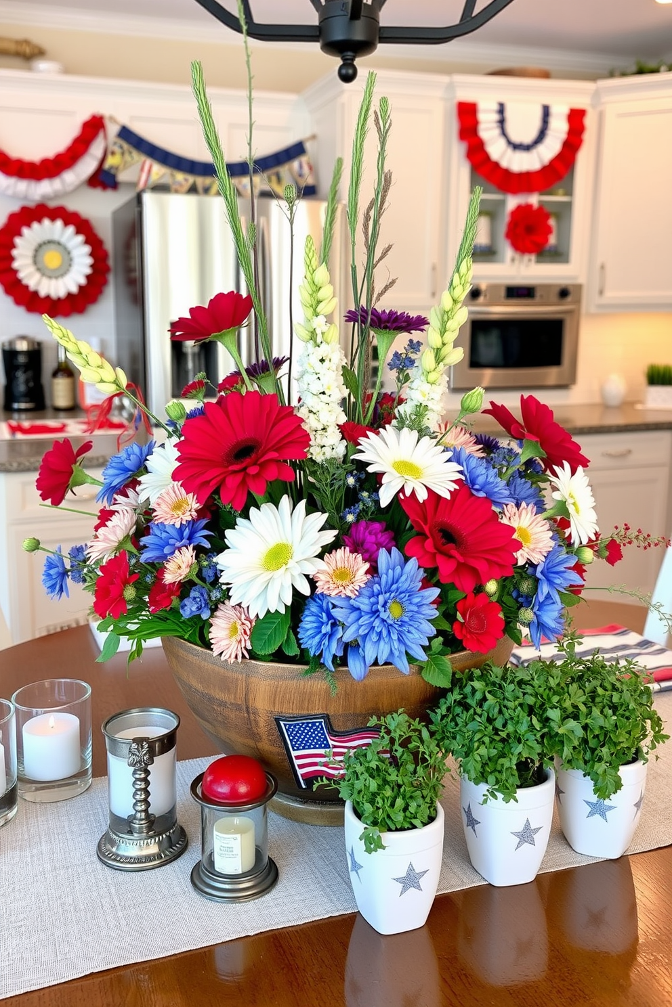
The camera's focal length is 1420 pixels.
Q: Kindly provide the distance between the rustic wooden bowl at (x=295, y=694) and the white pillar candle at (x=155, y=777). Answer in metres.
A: Roughly 0.149 metres.
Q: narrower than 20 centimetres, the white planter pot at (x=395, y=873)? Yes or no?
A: Yes.
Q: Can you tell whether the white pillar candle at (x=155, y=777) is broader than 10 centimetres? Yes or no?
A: No.
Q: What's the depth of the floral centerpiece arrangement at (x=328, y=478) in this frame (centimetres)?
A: Roughly 109.5 centimetres.
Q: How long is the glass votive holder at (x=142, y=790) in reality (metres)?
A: Roughly 0.131 metres.
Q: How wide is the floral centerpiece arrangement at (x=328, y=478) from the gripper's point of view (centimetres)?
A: Roughly 46.0 centimetres.
